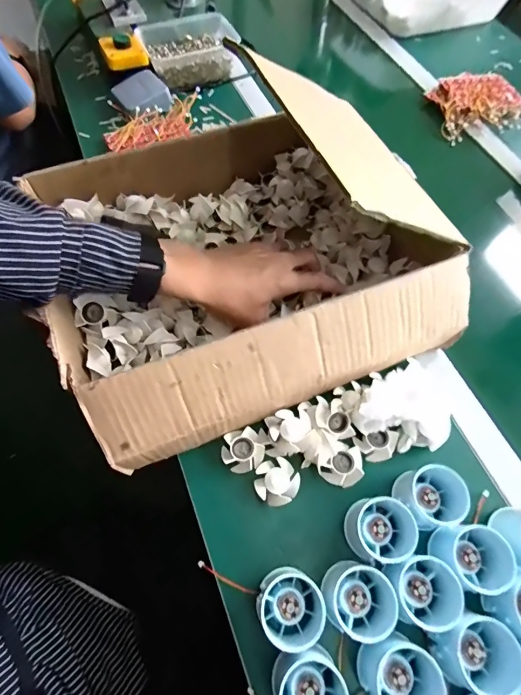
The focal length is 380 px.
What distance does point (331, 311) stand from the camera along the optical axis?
1.174 feet

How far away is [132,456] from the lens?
348 mm

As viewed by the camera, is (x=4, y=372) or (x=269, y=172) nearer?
(x=269, y=172)

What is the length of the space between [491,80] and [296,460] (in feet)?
2.719

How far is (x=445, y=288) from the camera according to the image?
0.388 meters

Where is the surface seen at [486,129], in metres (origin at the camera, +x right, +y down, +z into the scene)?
(0.411, -0.395, 0.694)

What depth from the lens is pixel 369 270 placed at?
0.469 metres

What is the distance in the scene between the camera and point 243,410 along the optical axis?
365 millimetres

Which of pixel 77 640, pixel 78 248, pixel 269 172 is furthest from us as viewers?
pixel 269 172

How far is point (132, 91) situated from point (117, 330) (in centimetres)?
49.1

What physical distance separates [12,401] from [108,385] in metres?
0.457

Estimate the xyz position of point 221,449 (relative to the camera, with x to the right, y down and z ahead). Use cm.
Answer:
(-4.1, 10.8, 40.5)

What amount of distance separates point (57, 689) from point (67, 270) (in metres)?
0.424

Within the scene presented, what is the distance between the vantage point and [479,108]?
0.694 metres

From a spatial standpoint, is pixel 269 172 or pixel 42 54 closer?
pixel 269 172

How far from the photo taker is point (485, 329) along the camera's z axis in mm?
870

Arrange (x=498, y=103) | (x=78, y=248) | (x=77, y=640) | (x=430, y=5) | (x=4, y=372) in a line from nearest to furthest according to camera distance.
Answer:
(x=78, y=248), (x=77, y=640), (x=4, y=372), (x=498, y=103), (x=430, y=5)

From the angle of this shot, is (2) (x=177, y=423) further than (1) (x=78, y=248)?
Yes

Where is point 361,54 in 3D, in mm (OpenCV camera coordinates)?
(253, -733, 957)

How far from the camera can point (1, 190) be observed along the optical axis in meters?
0.317

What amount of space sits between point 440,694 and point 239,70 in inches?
36.02

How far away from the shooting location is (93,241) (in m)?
0.310

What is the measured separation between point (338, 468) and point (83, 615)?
0.345 meters
